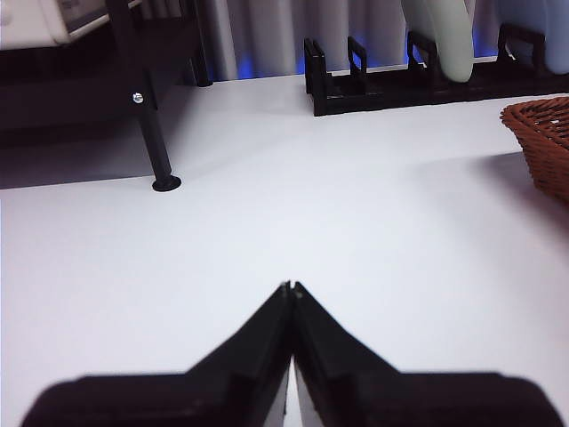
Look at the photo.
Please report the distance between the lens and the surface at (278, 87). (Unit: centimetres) Maybe 68.7 centimetres.
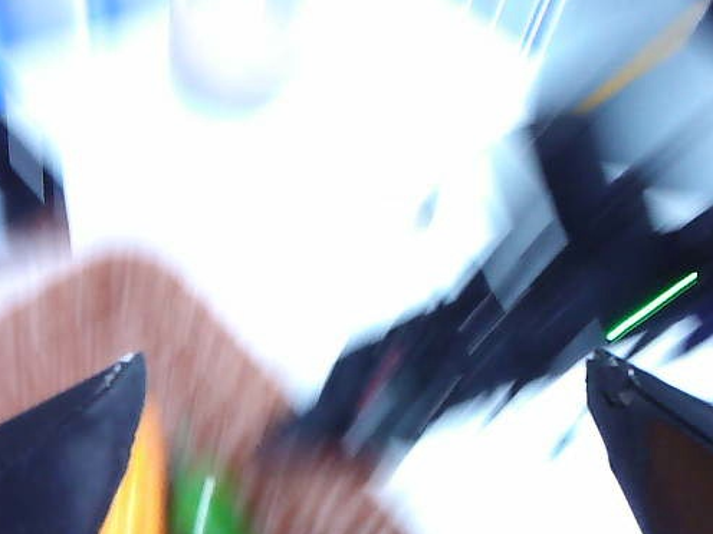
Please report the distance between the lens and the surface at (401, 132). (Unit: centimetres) Maybe 77.1 centimetres.
